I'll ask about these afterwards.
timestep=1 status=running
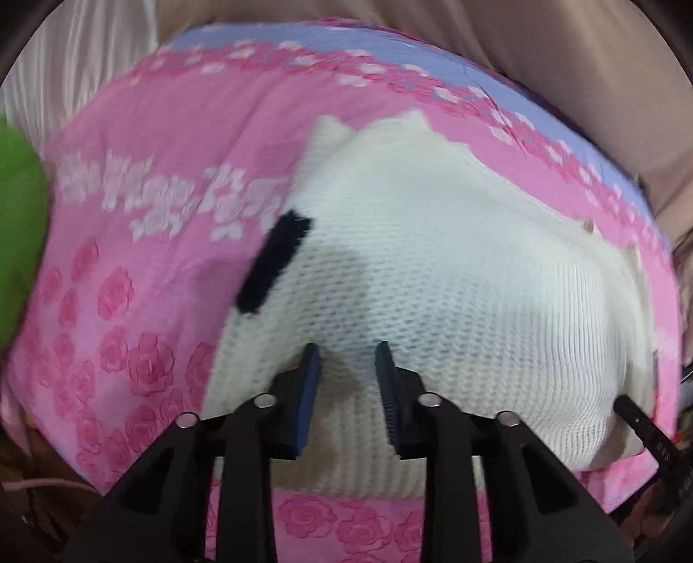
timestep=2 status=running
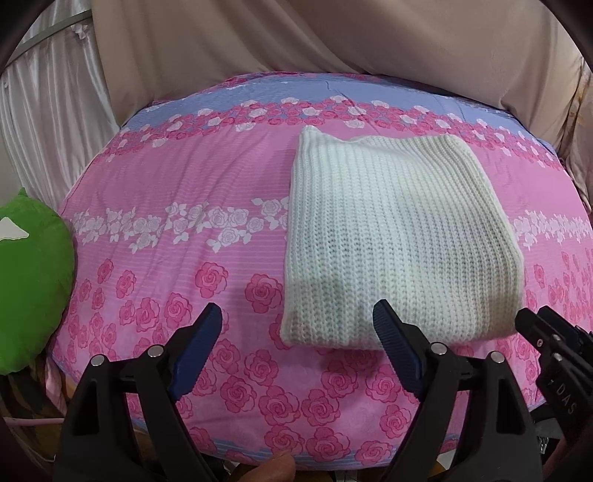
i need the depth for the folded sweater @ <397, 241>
160 mm.

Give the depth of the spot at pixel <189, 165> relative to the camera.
324 mm.

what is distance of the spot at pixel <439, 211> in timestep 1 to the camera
157 mm.

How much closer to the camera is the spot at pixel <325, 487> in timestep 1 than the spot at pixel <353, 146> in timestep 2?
123 mm.

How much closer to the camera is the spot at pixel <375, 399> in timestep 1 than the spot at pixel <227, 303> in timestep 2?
97 mm.

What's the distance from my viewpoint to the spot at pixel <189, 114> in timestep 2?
433 mm.

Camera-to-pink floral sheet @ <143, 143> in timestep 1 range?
176 mm.

